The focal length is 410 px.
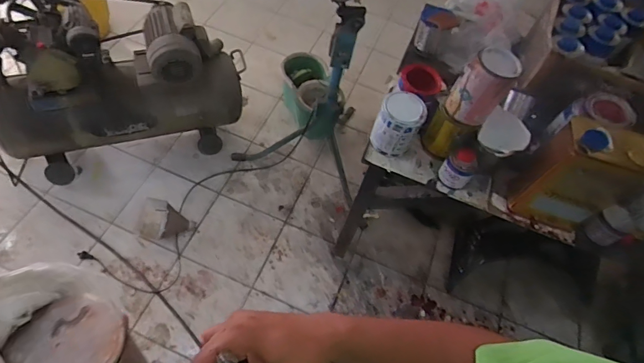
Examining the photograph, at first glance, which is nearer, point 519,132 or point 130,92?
point 519,132

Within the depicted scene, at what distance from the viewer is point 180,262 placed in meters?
1.629

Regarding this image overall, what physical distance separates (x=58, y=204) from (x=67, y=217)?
0.255ft

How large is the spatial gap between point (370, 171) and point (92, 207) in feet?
4.298

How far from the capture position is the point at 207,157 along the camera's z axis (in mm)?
1990

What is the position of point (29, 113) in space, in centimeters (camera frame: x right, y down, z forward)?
(-107.2, -24.9, 147.7)

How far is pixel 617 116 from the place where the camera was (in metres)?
1.010

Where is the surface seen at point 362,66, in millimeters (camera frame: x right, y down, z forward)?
(268, -771, 2777)

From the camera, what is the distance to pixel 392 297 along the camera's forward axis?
5.671 ft

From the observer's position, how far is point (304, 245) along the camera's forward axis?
1762mm

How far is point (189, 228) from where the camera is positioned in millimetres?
1703

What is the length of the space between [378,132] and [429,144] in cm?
16.5

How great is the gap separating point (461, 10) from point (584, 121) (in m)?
0.715

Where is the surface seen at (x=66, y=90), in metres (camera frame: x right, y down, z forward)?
(-0.909, -0.322, 1.435)

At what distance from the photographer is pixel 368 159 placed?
109.7cm

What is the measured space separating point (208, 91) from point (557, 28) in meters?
1.257

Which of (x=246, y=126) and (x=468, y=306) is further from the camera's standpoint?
(x=246, y=126)

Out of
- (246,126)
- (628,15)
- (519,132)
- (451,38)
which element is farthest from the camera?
(246,126)

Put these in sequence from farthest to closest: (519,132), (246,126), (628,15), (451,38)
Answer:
(246,126)
(628,15)
(451,38)
(519,132)

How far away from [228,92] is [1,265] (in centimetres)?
107.8

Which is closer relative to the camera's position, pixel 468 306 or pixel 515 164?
pixel 515 164

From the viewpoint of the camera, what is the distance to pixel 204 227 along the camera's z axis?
173.2 centimetres

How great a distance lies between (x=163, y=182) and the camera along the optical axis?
1.823m
